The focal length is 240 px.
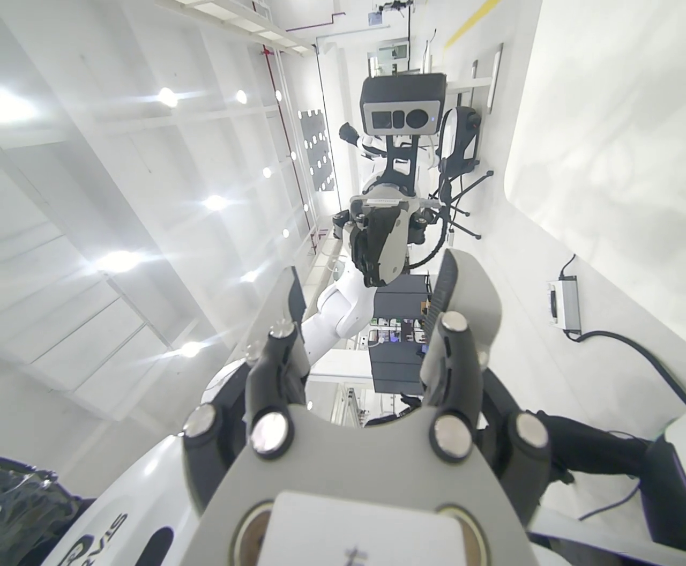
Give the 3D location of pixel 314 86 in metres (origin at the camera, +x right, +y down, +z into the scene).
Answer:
(-1.253, -4.597, 6.129)

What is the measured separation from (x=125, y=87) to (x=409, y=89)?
5.167m

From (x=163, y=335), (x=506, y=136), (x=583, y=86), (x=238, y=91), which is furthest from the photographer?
(x=238, y=91)

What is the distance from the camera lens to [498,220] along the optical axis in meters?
2.087

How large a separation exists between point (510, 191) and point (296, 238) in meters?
6.785

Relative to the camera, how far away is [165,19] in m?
3.721

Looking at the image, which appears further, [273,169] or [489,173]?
[273,169]

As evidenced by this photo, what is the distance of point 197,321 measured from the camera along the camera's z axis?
4.462m

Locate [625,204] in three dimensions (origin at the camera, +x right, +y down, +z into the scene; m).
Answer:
(0.240, -0.055, 0.219)

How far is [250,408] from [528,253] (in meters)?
1.939

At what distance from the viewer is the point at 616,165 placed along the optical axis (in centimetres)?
22.9

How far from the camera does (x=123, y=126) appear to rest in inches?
130.44

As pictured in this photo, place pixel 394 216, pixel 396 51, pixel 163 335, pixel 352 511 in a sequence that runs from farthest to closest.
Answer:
1. pixel 396 51
2. pixel 163 335
3. pixel 394 216
4. pixel 352 511

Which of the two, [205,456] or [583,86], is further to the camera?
[583,86]

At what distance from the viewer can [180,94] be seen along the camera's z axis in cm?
399.1

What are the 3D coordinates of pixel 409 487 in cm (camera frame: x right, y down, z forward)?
(1.0, 4.8, 5.1)

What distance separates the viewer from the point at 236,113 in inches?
188.28

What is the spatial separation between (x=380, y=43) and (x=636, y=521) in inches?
300.19

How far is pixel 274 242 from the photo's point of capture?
5.961 metres

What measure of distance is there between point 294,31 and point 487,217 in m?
6.743

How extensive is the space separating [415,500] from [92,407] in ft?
17.741

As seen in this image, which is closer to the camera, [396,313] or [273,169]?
[396,313]

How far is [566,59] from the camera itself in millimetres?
298
